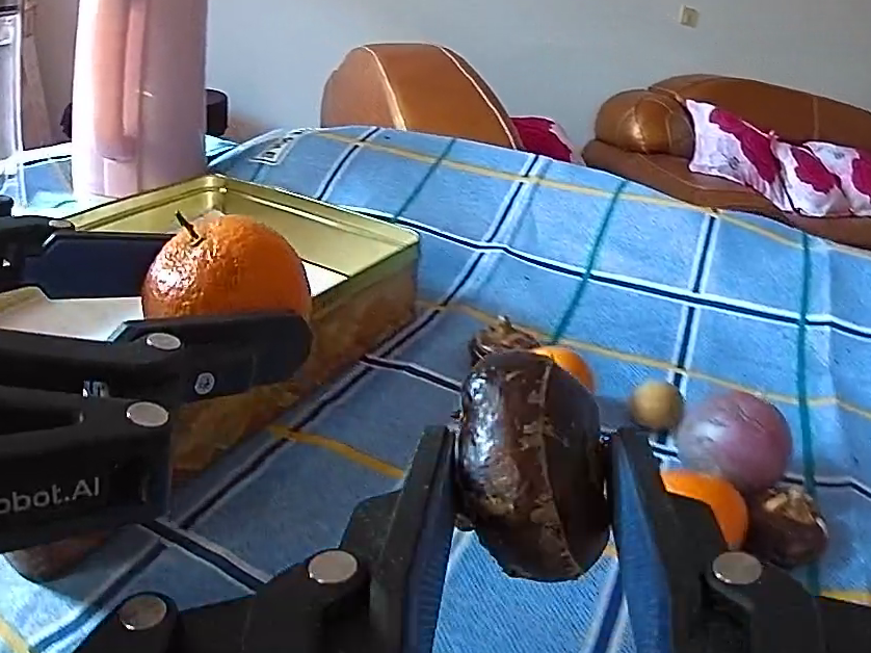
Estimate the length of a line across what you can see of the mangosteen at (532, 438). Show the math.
Real span ≈ 4.3 cm
Edges: (532, 349), (532, 580)
Apparent span = 580 − 349 = 231 px
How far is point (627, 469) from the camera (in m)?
0.10
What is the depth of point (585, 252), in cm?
46.5
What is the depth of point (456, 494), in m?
0.11
